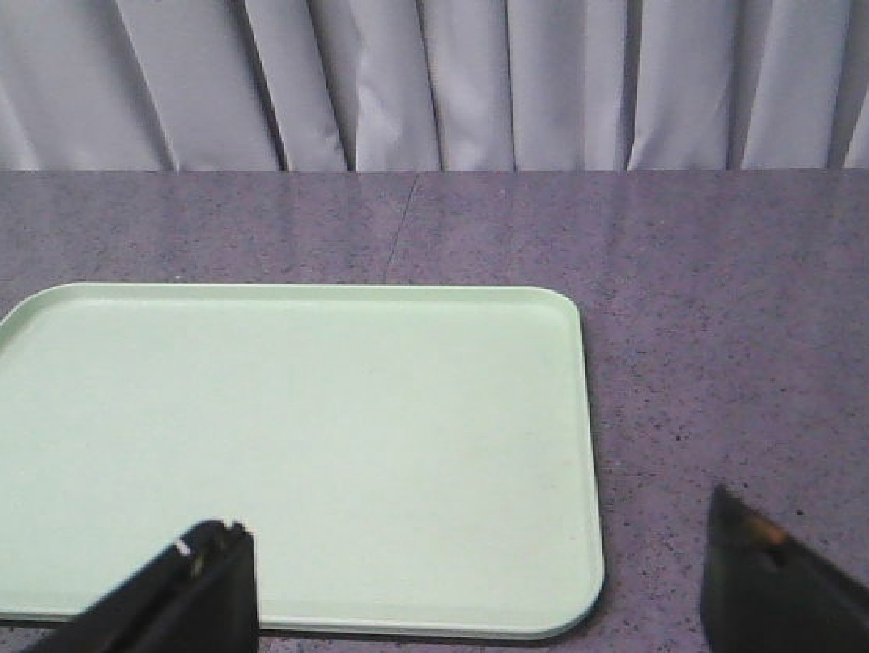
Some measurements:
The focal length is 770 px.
[request] Which way should I jog the tool to line it up with the tray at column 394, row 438, left or right? Tell me briefly.
[reply] Left, as far as I can tell.
[request] Is the tray still farther away than 200 mm along the line the tool tip is pointing?
[reply] yes
